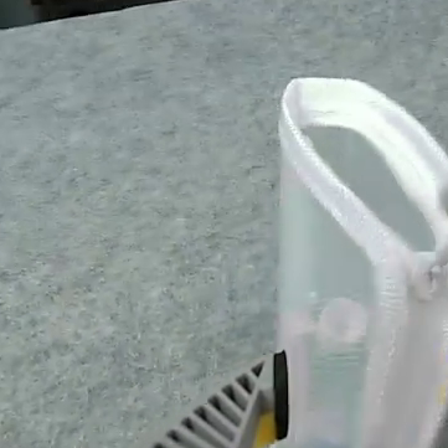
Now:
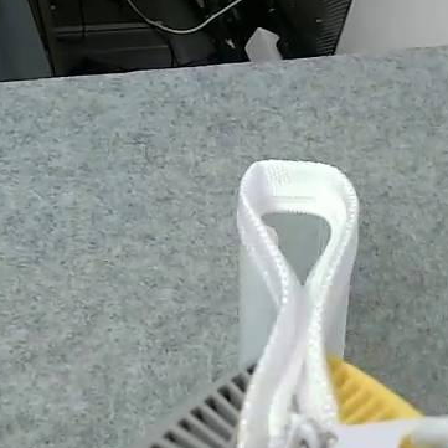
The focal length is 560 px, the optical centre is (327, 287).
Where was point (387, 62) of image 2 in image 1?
out of view
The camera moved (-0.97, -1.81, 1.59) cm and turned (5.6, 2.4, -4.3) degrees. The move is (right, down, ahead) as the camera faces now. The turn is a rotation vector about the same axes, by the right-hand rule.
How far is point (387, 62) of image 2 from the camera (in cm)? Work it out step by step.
Match in image 1: out of view, so can't triangulate
Estimated depth ~ 50.6 cm
